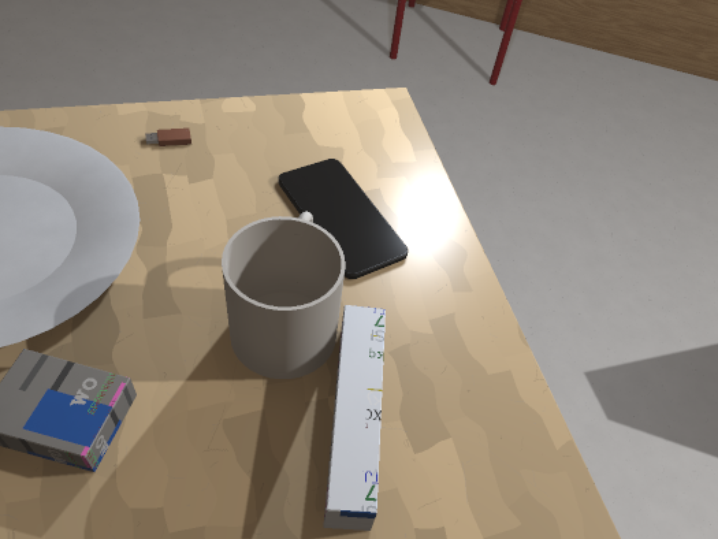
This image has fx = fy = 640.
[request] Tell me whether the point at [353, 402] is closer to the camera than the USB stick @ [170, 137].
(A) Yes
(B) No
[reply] A
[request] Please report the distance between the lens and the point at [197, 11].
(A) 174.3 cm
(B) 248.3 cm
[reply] B
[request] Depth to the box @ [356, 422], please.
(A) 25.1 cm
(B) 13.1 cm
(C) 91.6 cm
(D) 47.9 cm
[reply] D
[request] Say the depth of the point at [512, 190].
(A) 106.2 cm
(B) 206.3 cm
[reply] B
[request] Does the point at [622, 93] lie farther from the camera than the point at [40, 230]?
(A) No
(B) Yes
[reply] B
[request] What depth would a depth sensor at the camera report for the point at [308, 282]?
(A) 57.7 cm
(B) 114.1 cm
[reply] A
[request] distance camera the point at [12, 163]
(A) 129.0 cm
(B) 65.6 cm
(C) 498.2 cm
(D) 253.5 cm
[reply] B
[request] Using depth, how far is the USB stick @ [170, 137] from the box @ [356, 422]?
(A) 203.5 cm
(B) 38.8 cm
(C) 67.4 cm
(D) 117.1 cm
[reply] B
